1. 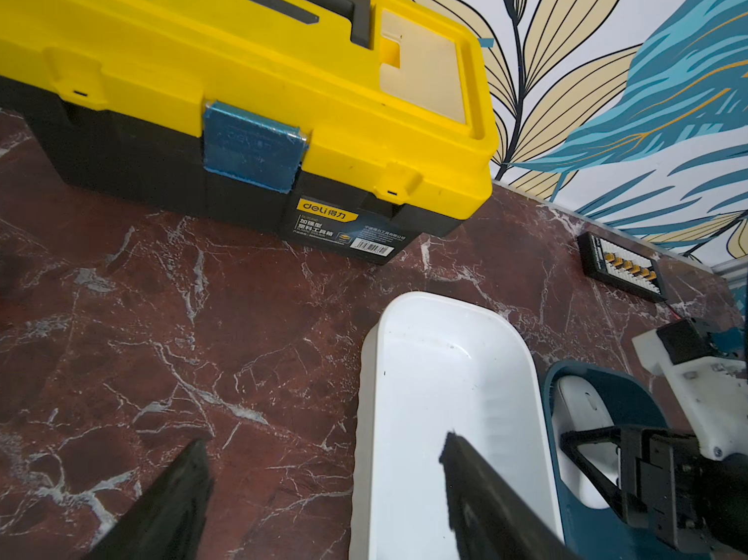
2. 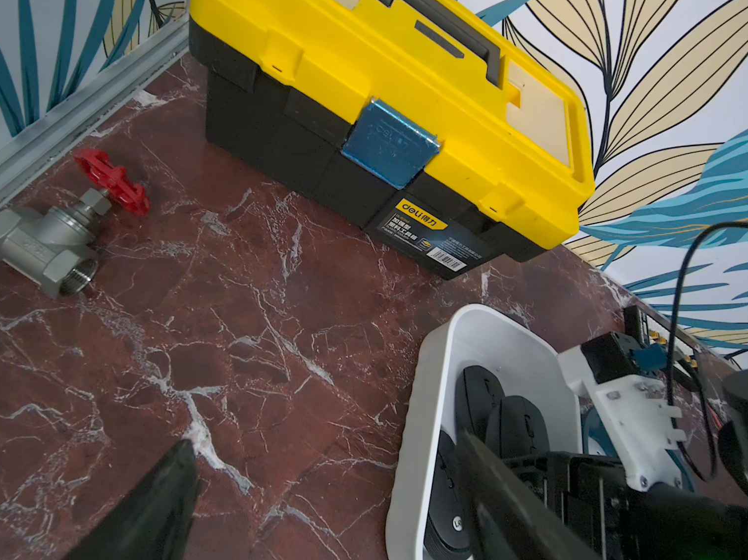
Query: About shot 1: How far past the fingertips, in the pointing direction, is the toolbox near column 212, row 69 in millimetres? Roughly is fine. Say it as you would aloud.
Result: one hundred fifty-five millimetres
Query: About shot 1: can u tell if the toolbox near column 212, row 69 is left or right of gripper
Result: left
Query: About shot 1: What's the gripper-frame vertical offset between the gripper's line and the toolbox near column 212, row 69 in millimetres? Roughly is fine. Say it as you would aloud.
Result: up by ninety-five millimetres
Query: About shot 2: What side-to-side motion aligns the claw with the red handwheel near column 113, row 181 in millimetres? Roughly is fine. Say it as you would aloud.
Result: left by one hundred sixty-three millimetres
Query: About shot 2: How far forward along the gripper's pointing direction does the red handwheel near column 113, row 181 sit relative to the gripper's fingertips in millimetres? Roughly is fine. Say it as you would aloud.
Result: one hundred ninety-four millimetres
